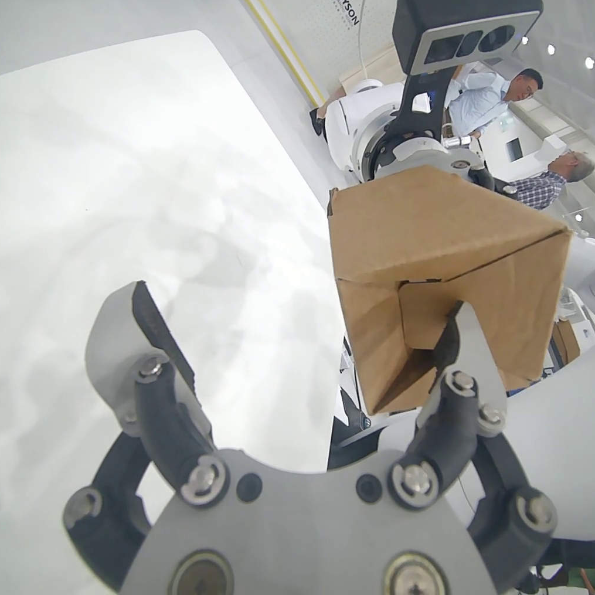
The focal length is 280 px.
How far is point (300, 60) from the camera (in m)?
2.402
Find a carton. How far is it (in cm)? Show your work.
Position in the image: (447, 238)
Edge pixels: (341, 302), (566, 257)
Apparent size = sqrt((566 - 341)^2 + (302 - 257)^2) = 229 px
Real size: about 8.0 cm
Depth = focal length * real size / apparent size = 280 * 8.0 / 229 = 9.8 cm
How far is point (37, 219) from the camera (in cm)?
22.1
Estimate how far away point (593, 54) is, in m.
3.328
